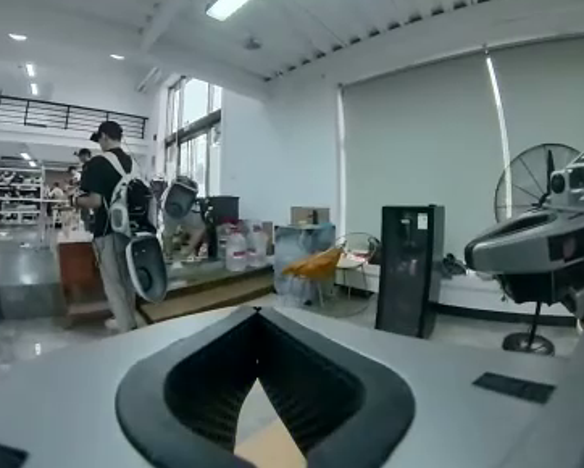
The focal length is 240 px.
is the spot at pixel (294, 260) nearer to camera compared to the spot at pixel (263, 157)

yes

Find the distance between the spot at pixel (423, 100) and the camera.

2.18 m

Let me know the depth of the spot at pixel (89, 271).

1.61 m

Of the spot at pixel (457, 84) and the spot at pixel (302, 126), which is a longer way from the camera?

the spot at pixel (302, 126)

